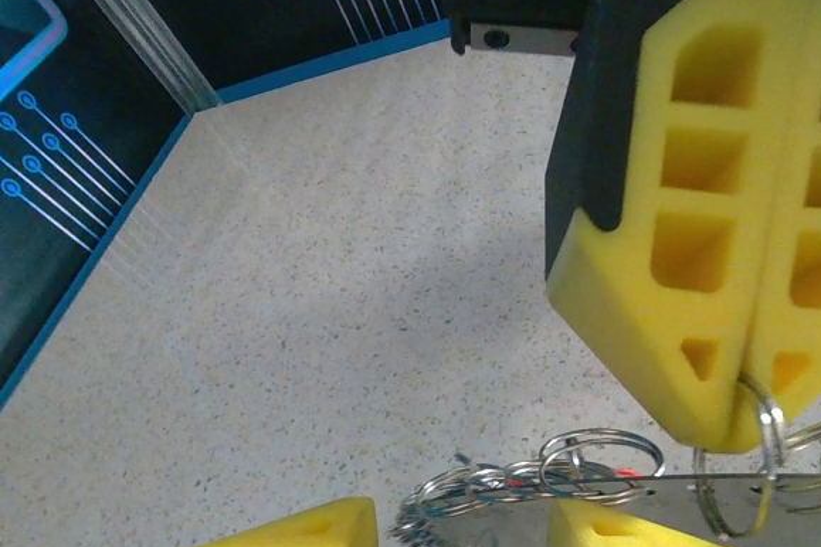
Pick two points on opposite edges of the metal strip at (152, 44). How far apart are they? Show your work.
Physical span ≈ 4.9 cm
Opposite edges: (139, 55), (169, 31)
Span in pixels = sqrt((169 - 139)^2 + (55 - 31)^2) = 38 px
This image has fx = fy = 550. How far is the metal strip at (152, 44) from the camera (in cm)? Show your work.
Depth = focal length * physical span / span in pixels = 550 * 4.9 / 38 = 70.9 cm
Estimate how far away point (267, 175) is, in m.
0.559
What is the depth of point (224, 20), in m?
0.685
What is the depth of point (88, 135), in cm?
62.8
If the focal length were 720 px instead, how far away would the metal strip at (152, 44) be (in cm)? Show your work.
Depth = focal length * physical span / span in pixels = 720 * 4.9 / 38 = 92.8 cm
